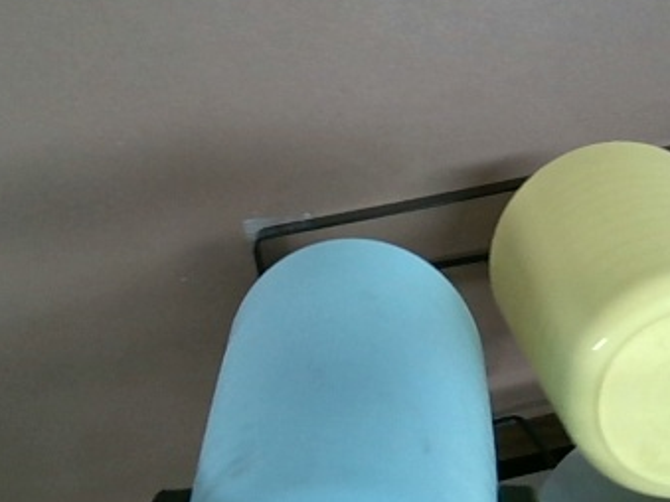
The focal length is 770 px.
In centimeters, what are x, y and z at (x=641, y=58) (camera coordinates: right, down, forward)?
(12.4, -7.8, 29.9)

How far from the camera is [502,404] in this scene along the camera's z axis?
335 mm

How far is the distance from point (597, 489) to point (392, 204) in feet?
0.444

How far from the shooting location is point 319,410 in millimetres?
142

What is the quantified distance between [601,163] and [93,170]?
19.5 cm

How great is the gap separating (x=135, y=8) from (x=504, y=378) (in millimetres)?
213

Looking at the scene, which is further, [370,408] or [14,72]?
[14,72]

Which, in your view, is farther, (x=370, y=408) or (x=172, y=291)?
(x=172, y=291)

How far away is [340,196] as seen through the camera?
311mm

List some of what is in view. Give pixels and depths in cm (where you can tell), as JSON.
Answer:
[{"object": "black wire rack", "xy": [410, 204]}, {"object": "light blue cup", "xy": [340, 483], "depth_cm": 12.5}, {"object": "yellow cup", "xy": [657, 323], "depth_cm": 15.5}]

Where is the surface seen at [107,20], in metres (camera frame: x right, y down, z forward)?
(-0.084, -0.086, 0.290)

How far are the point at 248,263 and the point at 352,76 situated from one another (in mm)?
87

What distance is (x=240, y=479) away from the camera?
0.435 feet

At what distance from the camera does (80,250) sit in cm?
31.3

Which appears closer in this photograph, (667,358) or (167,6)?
(667,358)

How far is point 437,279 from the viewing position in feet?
0.639

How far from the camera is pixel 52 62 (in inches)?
11.55

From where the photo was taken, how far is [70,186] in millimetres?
306
